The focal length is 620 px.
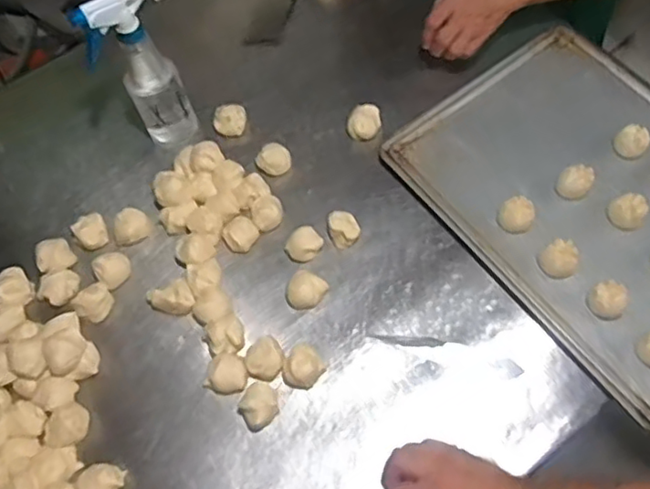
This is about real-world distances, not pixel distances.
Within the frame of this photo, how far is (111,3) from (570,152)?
578 mm

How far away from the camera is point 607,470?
641 millimetres

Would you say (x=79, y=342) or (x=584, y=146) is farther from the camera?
(x=584, y=146)

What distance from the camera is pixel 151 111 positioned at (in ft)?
2.582

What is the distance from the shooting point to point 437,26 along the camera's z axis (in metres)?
0.796

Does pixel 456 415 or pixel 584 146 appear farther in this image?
pixel 584 146

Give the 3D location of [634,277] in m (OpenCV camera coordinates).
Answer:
(0.362, 0.037, 0.711)

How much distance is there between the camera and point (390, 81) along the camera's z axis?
0.876 meters

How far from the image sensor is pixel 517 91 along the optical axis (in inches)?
32.76

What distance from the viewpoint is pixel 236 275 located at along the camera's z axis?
0.764 m

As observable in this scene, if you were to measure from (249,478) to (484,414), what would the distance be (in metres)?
0.265

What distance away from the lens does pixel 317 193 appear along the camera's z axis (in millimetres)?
826

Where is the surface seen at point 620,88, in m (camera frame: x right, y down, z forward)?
(0.402, -0.213, 0.814)

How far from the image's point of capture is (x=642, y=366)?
0.655 meters

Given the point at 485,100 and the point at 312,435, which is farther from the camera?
the point at 485,100

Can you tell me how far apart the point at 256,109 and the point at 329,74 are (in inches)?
4.65

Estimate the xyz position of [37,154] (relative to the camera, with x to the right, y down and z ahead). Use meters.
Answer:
(-0.400, -0.127, 0.874)

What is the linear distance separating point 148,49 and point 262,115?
190 millimetres

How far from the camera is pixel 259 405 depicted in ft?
2.203

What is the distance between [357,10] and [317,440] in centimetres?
64.3

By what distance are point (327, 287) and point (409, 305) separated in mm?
101
